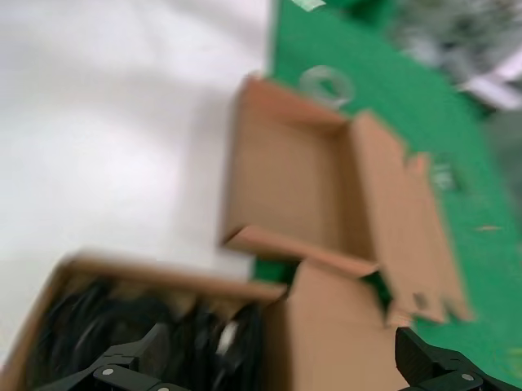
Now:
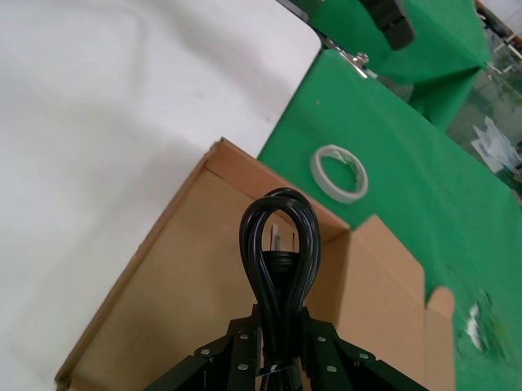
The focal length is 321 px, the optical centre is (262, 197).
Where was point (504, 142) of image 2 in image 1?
[431, 45]
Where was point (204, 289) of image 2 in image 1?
[270, 182]
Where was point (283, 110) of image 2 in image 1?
[266, 49]
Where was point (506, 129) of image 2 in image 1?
[427, 33]
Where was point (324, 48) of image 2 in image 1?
out of view
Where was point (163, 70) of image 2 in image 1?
[171, 35]
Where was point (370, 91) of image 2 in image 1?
[322, 19]
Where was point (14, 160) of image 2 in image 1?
[113, 124]
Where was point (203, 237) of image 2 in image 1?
[255, 150]
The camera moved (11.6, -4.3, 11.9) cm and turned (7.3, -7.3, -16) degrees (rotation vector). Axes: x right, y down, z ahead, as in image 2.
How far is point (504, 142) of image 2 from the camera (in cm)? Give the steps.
Same point in image 1: (431, 45)
Lens distortion: small
Without the rotation = (431, 45) rotated by (-7.3, 7.3, 16) degrees = (511, 141)
Parallax in x = 511 - 504 = 7 px, too small to triangulate
Estimated depth ≈ 304.2 cm
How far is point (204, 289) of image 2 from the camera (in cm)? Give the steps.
Same point in image 1: (270, 182)
Lens distortion: small
Without the rotation = (270, 182) rotated by (-7.3, 7.3, 16) degrees = (309, 231)
Parallax in x = 309 - 204 = 105 px
Pixels from centre = 309 - 262 = 47 px
Depth = (focal length * move right - pixels from centre * move ahead) / parallax = (321 * 11.6 - 47 * 11.9) / 105 = (3723.6 - 559.3) / 105 = 3164.3 / 105 = 30.1 cm
